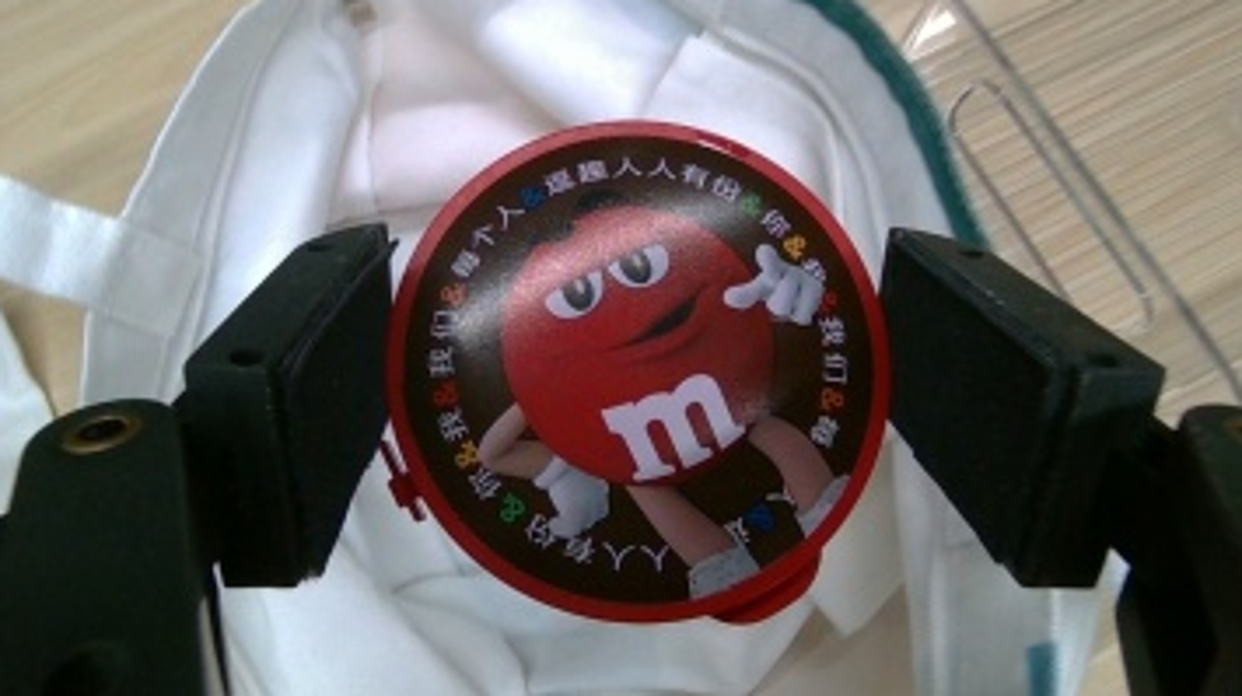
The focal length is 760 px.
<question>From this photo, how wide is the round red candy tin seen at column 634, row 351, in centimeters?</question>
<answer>6.0</answer>
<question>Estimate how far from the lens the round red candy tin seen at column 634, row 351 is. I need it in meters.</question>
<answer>0.090</answer>
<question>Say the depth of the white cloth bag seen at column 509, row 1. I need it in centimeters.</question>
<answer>25.6</answer>
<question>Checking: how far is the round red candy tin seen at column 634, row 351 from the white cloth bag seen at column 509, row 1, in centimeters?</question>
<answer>19.8</answer>
